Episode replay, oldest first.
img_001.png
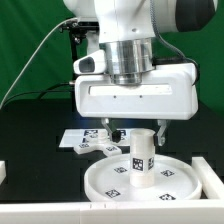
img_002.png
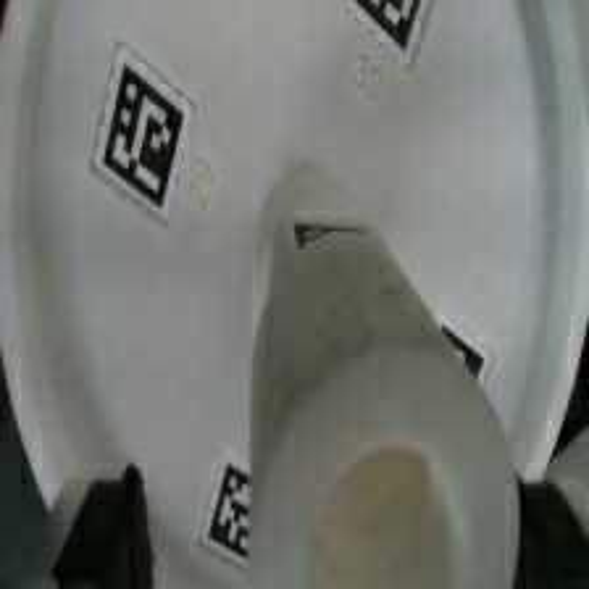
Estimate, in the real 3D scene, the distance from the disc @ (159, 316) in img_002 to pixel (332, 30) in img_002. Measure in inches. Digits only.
3.3

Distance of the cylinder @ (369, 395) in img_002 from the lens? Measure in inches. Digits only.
2.4

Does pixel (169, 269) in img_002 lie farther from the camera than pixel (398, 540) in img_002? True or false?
True

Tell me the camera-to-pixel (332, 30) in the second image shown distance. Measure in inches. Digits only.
5.5

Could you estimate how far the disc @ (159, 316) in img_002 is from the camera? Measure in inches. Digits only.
6.0

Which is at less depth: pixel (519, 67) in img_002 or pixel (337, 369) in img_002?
pixel (337, 369) in img_002

